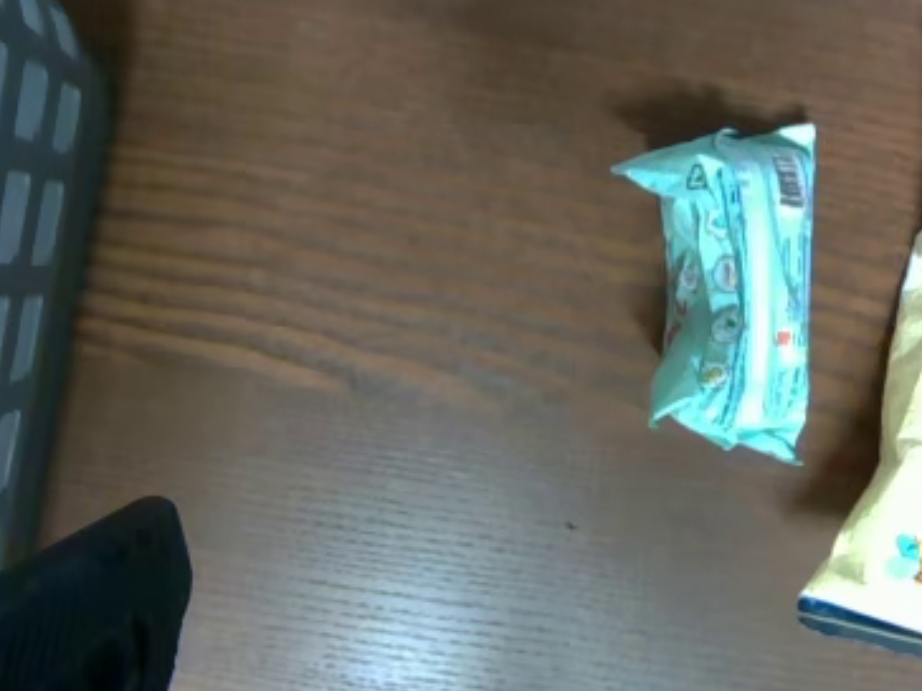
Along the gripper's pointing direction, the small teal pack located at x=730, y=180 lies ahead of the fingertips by 19 centimetres.
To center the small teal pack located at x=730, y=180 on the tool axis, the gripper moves 5 centimetres right and 3 centimetres down.
